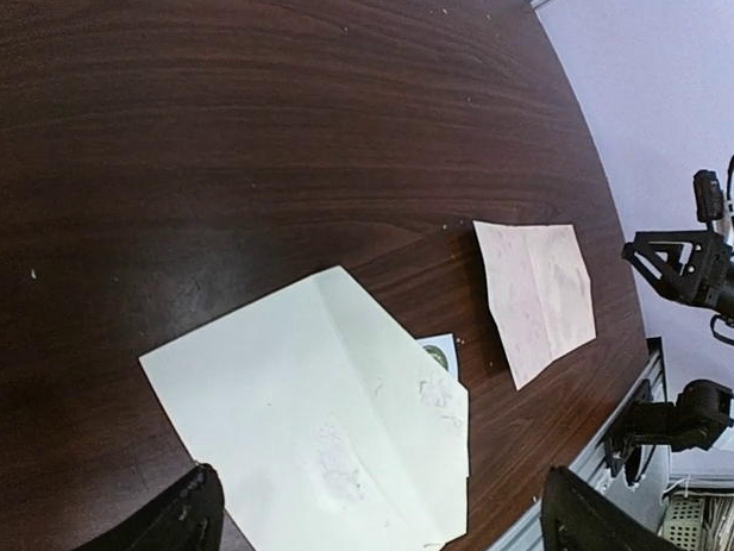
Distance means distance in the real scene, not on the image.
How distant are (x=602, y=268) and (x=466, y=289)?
303 mm

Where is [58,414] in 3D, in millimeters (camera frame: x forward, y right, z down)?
(145, -148, 65)

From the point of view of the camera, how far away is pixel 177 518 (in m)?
0.070

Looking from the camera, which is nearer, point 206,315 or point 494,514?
point 206,315

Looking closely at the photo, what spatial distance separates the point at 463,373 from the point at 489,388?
0.035m

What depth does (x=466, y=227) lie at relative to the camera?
331 millimetres

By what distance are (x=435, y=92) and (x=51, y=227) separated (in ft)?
1.083

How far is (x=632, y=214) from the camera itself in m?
0.606

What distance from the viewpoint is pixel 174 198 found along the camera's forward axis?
0.200 meters

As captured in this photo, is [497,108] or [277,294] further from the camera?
[497,108]

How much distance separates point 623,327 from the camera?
504mm

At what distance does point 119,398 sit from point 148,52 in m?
0.204

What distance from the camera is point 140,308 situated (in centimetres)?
18.0

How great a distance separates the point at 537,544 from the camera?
0.311 metres

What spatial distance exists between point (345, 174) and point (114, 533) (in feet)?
0.810

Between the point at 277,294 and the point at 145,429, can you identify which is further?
the point at 277,294

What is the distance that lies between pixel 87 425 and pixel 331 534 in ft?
0.495

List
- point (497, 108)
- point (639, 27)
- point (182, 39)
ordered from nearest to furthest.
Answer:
point (182, 39) < point (497, 108) < point (639, 27)

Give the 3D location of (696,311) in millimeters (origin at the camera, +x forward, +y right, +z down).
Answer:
(535, 575, 59)

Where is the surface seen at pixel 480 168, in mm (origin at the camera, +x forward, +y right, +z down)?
(360, 106, -102)

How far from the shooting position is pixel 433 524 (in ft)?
0.805

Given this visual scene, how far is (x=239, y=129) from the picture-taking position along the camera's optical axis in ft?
0.755

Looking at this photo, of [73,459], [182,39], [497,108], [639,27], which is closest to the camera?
[73,459]
